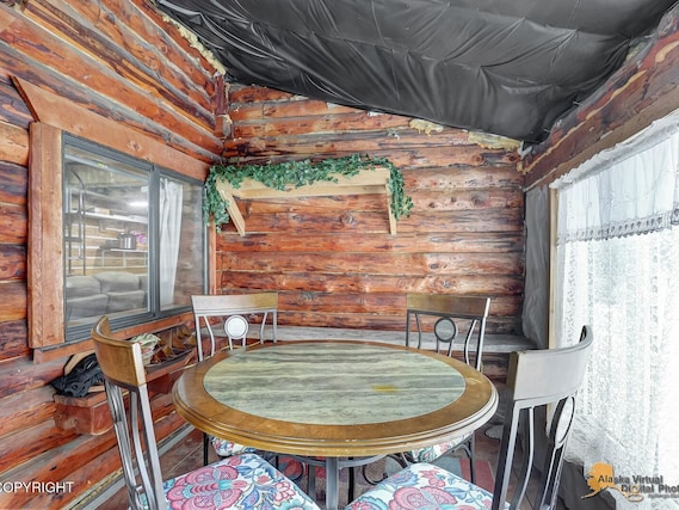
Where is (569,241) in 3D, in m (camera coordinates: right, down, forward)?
(1.39, -0.08, 2.17)

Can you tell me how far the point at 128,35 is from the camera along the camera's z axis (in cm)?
227

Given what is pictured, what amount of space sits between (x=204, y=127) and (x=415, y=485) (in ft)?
10.5

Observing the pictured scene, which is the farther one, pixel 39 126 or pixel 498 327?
pixel 498 327

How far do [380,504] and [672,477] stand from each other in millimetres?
1080

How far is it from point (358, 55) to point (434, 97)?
0.65 metres

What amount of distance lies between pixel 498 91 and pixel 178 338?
9.70ft

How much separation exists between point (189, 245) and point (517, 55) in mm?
2803

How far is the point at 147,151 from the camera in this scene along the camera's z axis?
2426mm

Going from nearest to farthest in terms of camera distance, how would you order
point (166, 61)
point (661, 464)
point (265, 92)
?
point (661, 464) < point (166, 61) < point (265, 92)

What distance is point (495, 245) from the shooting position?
3.02 metres

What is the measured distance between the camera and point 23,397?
164 centimetres

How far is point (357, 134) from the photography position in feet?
10.6

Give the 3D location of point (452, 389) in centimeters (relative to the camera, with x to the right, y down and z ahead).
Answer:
(41, 49, 128)

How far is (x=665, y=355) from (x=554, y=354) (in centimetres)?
83

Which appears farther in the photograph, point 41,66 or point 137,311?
point 137,311

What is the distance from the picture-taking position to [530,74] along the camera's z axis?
1.95 meters

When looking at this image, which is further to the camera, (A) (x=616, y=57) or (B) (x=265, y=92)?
(B) (x=265, y=92)

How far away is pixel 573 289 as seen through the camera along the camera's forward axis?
2135 millimetres

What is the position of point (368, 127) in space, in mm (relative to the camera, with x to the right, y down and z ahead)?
(254, -1165, 3194)

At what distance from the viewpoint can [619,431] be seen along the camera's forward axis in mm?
1623

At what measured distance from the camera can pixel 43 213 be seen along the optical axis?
169 centimetres

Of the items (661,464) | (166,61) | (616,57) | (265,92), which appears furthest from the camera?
(265,92)
